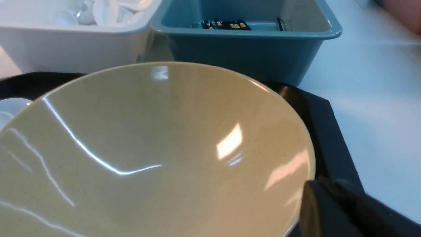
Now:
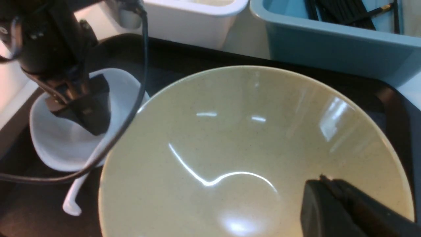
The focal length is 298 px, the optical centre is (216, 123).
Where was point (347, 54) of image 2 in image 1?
[245, 58]
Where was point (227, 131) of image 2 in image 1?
[138, 132]
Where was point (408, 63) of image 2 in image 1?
[295, 58]
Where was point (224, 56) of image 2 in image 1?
hidden
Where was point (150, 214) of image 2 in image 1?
[44, 214]
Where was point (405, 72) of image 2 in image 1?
[297, 69]
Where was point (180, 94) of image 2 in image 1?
[80, 92]
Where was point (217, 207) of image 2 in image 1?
[132, 208]
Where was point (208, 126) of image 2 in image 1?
[116, 127]
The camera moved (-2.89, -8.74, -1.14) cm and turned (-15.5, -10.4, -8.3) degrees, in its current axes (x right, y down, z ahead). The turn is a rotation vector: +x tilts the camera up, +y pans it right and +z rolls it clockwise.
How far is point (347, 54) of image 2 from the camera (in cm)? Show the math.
Same point in image 1: (245, 58)
Lens distortion: small
With the camera's turn undone = (245, 58) rotated by (15.5, 10.4, 8.3) degrees = (325, -29)
Disparity in y = -29 - 54 = -83 px
Pixels from centre = -29 - 123 = -152 px
Depth = (focal length * move down - pixels from centre * move ahead) / disparity = (298 * (-8.74) - (-152) * (-1.14)) / (-83) = (-2604.52 - 173.28) / (-83) = -2777.8 / (-83) = 33.5 cm
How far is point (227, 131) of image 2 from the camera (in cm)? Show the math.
Same point in image 1: (138, 132)
Lens distortion: small
With the camera's turn undone = (138, 132) rotated by (15.5, 10.4, 8.3) degrees = (198, 43)
Disparity in y = 43 - 131 = -88 px
Pixels from centre = 43 - 123 = -80 px
Depth = (focal length * move down - pixels from centre * move ahead) / disparity = (298 * (-8.74) - (-80) * (-1.14)) / (-88) = (-2604.52 - 91.2) / (-88) = -2695.72 / (-88) = 30.6 cm
